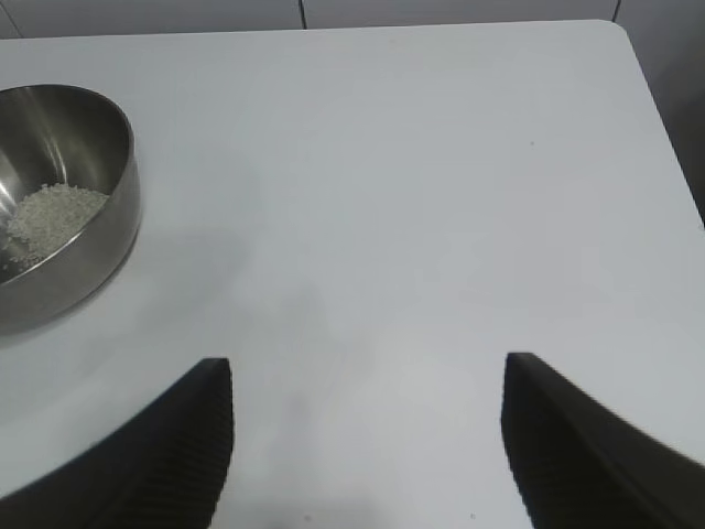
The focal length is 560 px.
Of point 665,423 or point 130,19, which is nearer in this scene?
point 665,423

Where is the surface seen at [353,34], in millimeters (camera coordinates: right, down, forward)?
(-3, -243, 635)

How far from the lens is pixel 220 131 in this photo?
524mm

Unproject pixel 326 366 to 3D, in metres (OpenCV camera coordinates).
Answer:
(-0.019, 0.073, 0.362)

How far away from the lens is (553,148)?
49.5cm

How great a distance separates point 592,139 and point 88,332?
43.3 cm

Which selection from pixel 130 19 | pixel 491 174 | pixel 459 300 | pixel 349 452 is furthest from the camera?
pixel 130 19

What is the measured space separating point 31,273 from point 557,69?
0.500 metres

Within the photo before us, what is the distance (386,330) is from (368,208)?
116 millimetres

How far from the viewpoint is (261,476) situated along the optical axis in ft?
1.040

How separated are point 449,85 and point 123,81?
1.087ft

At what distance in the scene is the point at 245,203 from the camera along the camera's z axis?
1.515ft

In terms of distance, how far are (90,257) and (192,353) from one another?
3.46 inches

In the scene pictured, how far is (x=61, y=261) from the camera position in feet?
1.108

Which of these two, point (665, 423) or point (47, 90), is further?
point (47, 90)

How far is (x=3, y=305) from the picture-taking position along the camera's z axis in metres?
0.332

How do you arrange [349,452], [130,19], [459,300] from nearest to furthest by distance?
[349,452] < [459,300] < [130,19]

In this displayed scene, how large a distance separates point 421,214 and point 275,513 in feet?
0.793

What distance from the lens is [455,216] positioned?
1.461 ft

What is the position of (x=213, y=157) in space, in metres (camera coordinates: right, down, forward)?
(-0.126, -0.084, 0.500)

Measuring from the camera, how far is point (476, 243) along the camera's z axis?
1.400 feet

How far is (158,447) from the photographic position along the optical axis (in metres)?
0.084

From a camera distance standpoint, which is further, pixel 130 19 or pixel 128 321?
pixel 130 19
